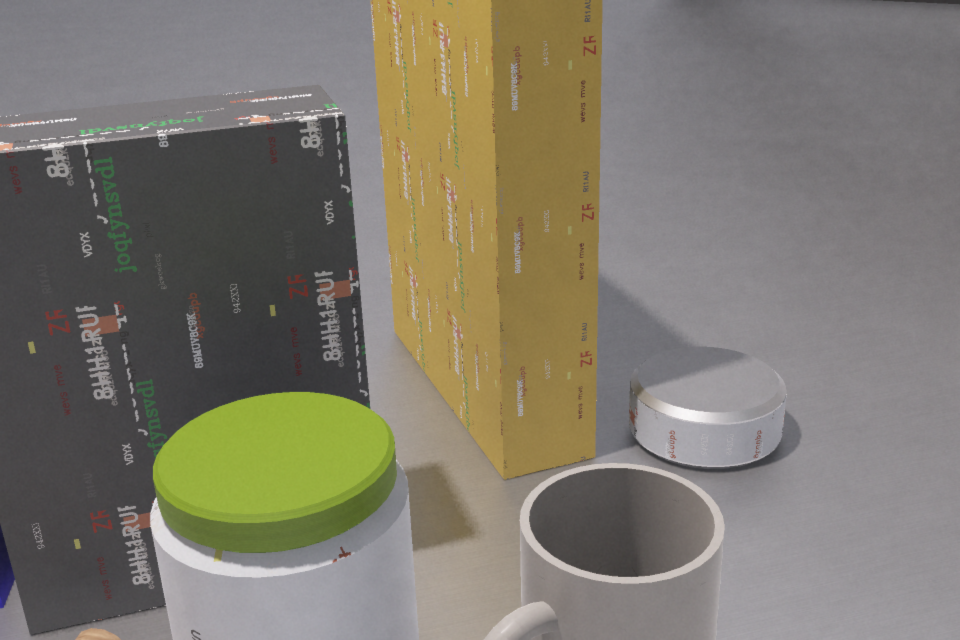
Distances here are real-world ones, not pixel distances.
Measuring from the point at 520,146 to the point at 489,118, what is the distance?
1.9cm

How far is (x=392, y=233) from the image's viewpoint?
703mm

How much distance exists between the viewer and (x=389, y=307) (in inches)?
30.88

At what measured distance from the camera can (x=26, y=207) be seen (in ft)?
1.33

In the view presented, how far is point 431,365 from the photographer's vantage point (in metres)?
0.67

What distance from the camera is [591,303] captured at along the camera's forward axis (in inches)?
21.76

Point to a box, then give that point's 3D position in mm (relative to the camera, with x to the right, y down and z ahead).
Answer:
[156, 313], at (-130, -3, 437)

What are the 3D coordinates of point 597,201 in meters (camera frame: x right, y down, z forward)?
(0.058, -0.058, 0.530)

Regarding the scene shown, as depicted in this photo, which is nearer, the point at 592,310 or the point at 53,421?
the point at 53,421

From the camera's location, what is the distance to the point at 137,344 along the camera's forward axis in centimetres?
43.9

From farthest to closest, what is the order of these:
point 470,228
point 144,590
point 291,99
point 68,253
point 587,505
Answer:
1. point 470,228
2. point 144,590
3. point 291,99
4. point 68,253
5. point 587,505

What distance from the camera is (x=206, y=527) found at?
339mm

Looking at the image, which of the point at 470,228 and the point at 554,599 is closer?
the point at 554,599

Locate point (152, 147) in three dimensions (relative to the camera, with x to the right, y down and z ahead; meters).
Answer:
(-0.124, -0.065, 0.410)

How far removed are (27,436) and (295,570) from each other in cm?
16.4

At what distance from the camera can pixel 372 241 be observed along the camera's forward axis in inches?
35.70

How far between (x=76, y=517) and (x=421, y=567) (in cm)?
15.7

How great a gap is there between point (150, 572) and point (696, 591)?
0.26 metres

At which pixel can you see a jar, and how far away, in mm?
(285, 523), 336 mm
